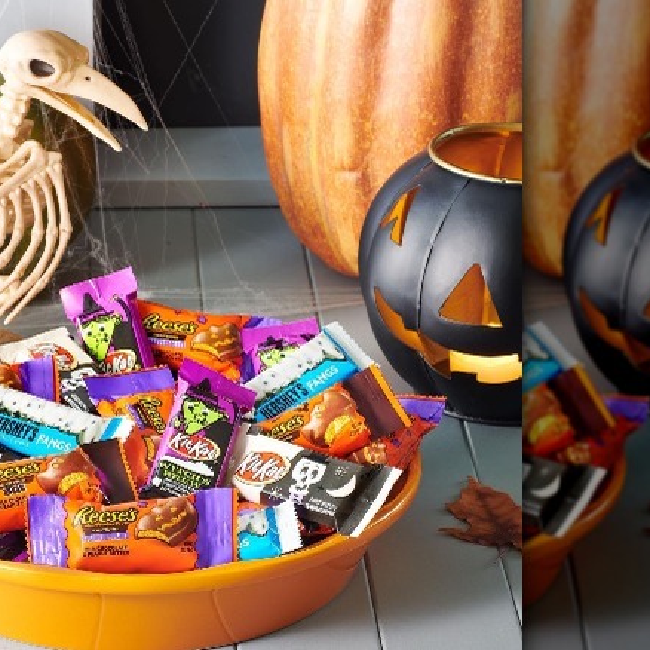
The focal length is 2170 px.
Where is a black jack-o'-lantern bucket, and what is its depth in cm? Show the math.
Pixel: (453, 269)
Edges: (450, 129), (456, 414)
Apparent span = sqrt((456 - 450)^2 + (414 - 129)^2) = 285 px
Real span: about 15.0 cm
Depth = focal length * real span / apparent span = 2170 * 15.0 / 285 = 114.2 cm
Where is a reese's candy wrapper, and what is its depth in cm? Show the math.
Pixel: (134, 533)
Edges: (28, 536), (235, 530)
Apparent span = sqrt((235 - 28)^2 + (536 - 530)^2) = 207 px
Real span: about 9.9 cm
Depth = focal length * real span / apparent span = 2170 * 9.9 / 207 = 103.8 cm
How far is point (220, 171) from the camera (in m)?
1.11
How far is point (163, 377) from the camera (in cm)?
114.6
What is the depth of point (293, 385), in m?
1.14
